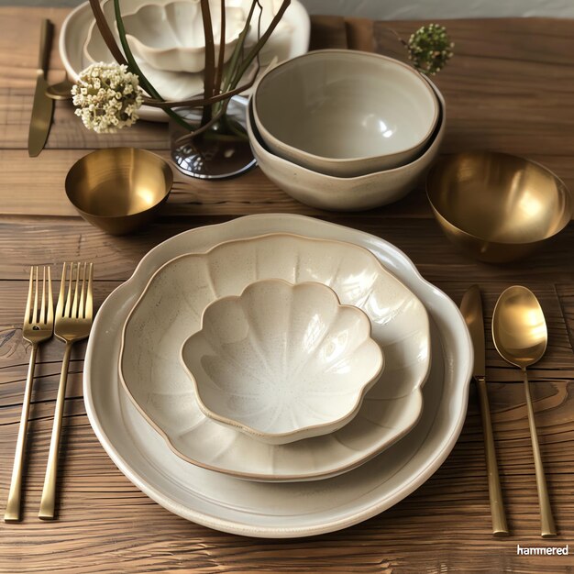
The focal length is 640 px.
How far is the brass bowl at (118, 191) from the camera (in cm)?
86.2
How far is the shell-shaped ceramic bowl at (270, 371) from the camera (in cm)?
68.1
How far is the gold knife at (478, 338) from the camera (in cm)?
68.4
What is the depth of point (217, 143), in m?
0.936
